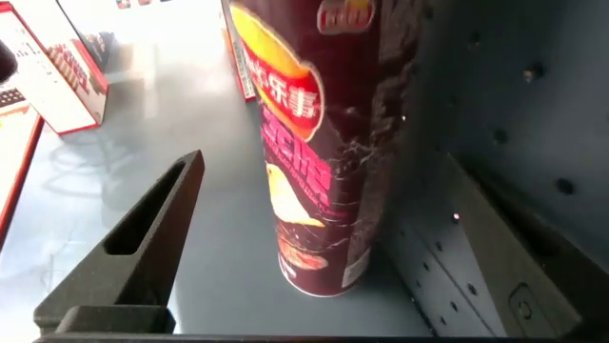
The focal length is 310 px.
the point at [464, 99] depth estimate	0.112 m.
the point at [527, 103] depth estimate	0.090 m.
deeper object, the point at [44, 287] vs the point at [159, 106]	The point at [159, 106].
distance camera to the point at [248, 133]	0.346 m.
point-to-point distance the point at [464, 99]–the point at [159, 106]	0.374 m.
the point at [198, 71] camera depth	0.436 m.
